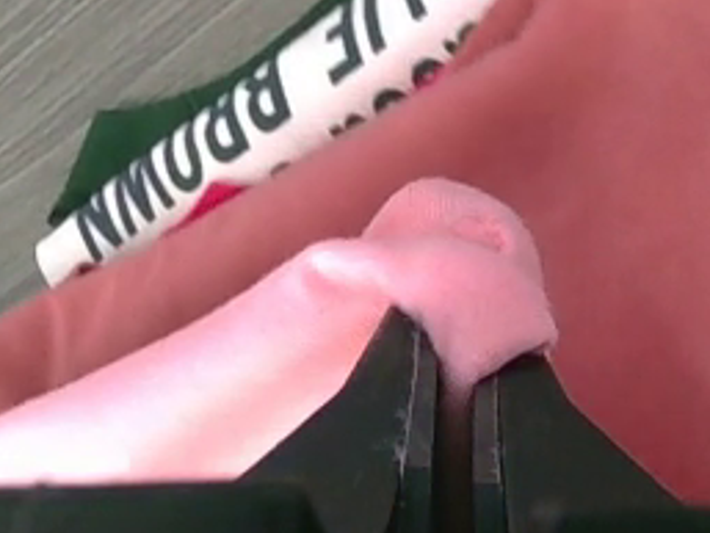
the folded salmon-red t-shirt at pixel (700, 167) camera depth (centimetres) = 19.8
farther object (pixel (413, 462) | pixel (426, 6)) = pixel (426, 6)
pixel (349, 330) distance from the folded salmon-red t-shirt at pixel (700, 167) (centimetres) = 8.4
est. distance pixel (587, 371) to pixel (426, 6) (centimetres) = 10.7
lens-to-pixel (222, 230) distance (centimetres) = 27.3
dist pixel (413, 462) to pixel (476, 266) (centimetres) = 4.8
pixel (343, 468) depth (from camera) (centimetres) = 9.0
